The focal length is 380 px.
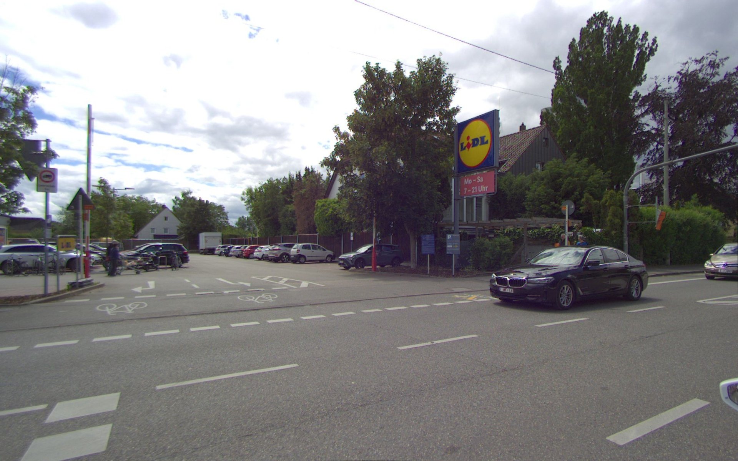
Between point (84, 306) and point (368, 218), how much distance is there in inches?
564

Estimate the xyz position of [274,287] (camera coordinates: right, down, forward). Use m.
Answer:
(-3.11, 1.66, 12.12)

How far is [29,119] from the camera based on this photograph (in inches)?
366

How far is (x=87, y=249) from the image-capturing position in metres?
13.5

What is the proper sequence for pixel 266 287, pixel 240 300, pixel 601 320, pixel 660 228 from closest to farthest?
pixel 601 320
pixel 240 300
pixel 266 287
pixel 660 228

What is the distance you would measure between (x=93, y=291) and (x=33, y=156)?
3.89 metres

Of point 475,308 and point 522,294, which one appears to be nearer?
point 475,308

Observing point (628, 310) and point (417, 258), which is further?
point (417, 258)

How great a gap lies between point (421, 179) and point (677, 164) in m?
32.3

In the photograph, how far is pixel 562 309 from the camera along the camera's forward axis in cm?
848

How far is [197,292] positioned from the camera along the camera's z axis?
10468 millimetres

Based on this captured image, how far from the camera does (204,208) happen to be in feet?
245

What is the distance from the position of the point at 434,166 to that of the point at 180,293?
49.0 feet

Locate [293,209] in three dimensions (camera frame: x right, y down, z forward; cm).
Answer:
(-833, -243, 4032)

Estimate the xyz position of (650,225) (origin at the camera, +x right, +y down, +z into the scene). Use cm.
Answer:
(1655, -44, 2246)

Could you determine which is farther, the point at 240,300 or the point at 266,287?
the point at 266,287

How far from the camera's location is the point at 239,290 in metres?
11.0

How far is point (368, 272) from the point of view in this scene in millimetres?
17616

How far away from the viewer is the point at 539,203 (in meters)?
24.7

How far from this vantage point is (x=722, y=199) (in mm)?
35871

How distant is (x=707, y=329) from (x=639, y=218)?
65.0ft

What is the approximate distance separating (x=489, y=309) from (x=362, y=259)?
1433 cm

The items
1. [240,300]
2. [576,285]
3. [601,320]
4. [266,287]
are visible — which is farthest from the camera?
[266,287]
